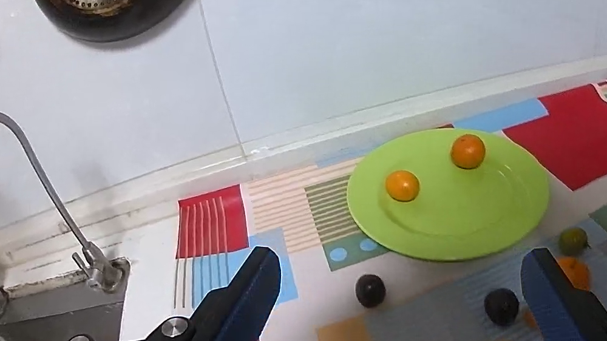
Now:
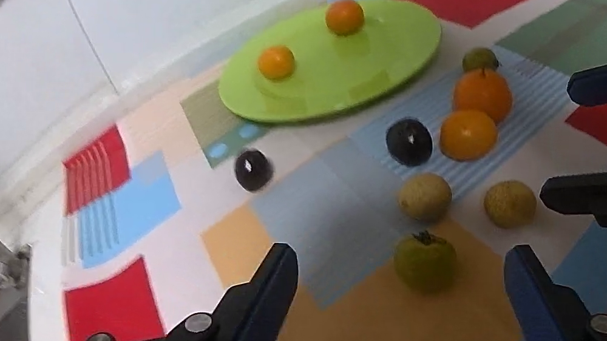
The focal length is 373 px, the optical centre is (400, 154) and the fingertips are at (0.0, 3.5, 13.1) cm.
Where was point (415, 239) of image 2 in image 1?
out of view
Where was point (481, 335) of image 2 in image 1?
out of view
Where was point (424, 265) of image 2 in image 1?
out of view
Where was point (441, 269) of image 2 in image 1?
out of view
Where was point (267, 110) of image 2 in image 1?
[388, 235]
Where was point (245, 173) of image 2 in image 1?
[365, 293]
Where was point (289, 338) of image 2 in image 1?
out of view
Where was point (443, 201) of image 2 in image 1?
out of view
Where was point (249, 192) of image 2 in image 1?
[364, 307]
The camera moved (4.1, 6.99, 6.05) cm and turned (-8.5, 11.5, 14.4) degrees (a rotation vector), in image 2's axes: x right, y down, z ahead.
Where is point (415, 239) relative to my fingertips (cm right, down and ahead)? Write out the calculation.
Same point in image 1: out of view, so can't triangulate
Depth by eye ≈ 17.2 cm
Right of the camera = (x − centre x) × depth ÷ focal length = (415 − 400) × 17.2 ÷ 373 = 0.7 cm
Down from the camera = (y − centre y) × depth ÷ focal length = (239 − 154) × 17.2 ÷ 373 = 3.9 cm
Offset = (right, down, depth) − fingertips = (0.7, 3.9, 17.2) − (0.0, 3.5, 13.1) = (0.7, 0.4, 4.1) cm
Is that point where the fingertips would close? no
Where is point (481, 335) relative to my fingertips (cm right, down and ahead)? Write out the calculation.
Same point in image 1: out of view, so can't triangulate
Depth by eye ≈ 15.4 cm
Right of the camera ≈ 3.7 cm
Down from the camera ≈ 8.3 cm
Offset = (right, down, depth) − fingertips = (3.7, 8.3, 15.4) − (0.0, 3.5, 13.1) = (3.7, 4.8, 2.3) cm
Is that point where the fingertips would close? no
